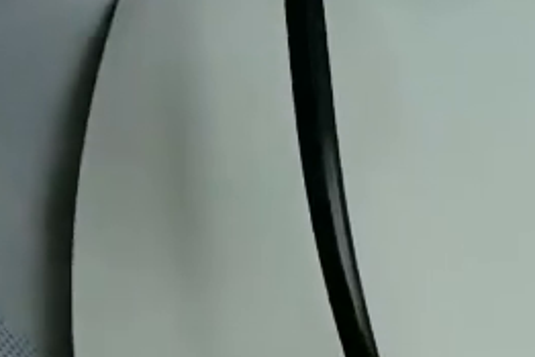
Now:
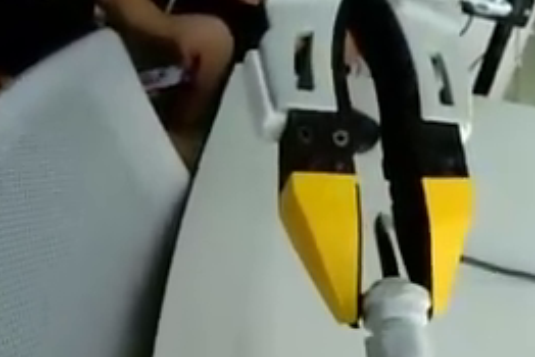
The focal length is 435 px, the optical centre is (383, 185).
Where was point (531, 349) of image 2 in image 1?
[502, 37]
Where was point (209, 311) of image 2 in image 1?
[141, 66]
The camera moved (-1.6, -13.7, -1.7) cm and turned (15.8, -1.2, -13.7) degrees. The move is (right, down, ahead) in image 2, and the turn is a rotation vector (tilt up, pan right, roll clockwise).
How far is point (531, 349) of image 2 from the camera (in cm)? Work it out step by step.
Same point in image 1: (502, 37)
Lens distortion: too large to triangulate
Depth: about 32.9 cm
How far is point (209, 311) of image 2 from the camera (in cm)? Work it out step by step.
Same point in image 1: (141, 66)
Lens distortion: too large to triangulate
Depth: about 29.4 cm
